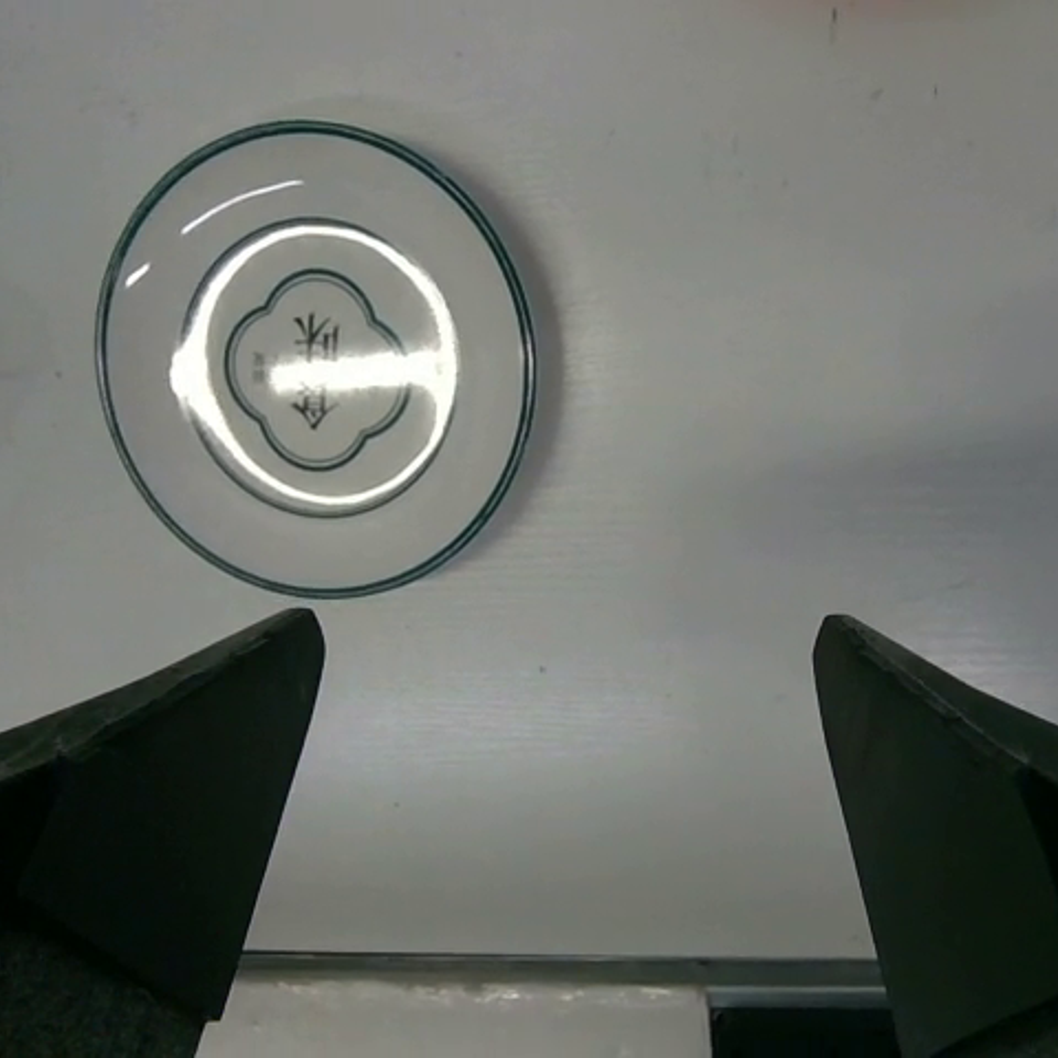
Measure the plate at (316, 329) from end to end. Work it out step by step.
Actual size ≈ 18.8 cm
Edges: (316, 122), (316, 596)
Apparent size = 596 - 122 = 474 px
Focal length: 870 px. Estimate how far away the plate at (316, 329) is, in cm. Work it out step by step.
Depth = focal length × actual size / apparent size = 870 × 18.8 / 474 = 34.5 cm
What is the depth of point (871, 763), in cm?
11.8
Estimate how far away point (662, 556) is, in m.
0.344
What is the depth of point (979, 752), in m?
0.087
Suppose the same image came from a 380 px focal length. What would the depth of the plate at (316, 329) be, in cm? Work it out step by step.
Depth = focal length × actual size / apparent size = 380 × 18.8 / 474 = 15.1 cm
